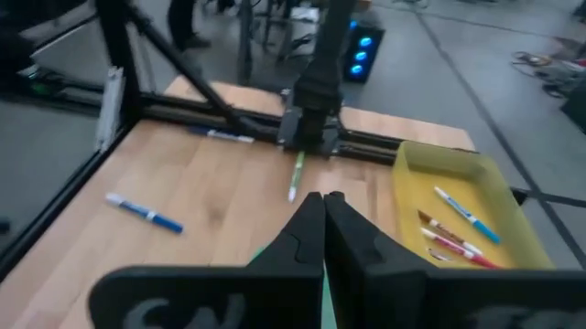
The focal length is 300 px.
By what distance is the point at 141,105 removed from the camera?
586 mm

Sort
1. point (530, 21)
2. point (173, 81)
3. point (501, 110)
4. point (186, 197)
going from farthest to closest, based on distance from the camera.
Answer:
point (530, 21) > point (501, 110) > point (173, 81) > point (186, 197)

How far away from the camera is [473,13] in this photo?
4943 millimetres

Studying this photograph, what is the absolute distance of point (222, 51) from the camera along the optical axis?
98.81 inches

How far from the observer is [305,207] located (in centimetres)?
9.1

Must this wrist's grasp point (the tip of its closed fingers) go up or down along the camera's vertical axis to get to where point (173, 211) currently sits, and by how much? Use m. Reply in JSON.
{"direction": "down", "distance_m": 0.058}

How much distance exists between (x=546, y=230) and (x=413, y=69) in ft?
6.379

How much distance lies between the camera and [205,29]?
9.086 feet

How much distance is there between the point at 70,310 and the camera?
0.344 m

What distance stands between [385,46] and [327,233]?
12.426ft

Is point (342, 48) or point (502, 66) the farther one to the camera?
point (502, 66)

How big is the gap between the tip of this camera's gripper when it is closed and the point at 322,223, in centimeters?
2.5

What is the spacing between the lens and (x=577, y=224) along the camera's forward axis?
6.096 ft

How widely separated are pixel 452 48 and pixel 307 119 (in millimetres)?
3963

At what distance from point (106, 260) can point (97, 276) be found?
2.3 cm

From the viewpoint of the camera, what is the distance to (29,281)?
14.16 inches

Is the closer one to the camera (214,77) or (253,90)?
(253,90)

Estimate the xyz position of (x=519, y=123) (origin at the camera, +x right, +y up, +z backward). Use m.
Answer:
(2.049, 0.347, -2.643)

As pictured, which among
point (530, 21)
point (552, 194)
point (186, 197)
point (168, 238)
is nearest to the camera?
point (168, 238)

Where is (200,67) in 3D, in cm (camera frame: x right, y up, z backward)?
(-70.1, 72.9, -226.2)

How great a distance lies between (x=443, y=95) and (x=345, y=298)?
123.98 inches

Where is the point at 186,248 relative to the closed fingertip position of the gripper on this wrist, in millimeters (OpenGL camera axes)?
(-160, -103, -310)

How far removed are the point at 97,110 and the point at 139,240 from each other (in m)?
0.330

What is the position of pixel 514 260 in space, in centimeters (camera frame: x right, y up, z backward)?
(35.4, -15.5, -46.7)

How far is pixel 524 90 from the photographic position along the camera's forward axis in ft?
10.380

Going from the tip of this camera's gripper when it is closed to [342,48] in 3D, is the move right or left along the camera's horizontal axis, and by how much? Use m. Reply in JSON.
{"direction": "right", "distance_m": 0.077}

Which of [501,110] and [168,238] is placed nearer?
[168,238]
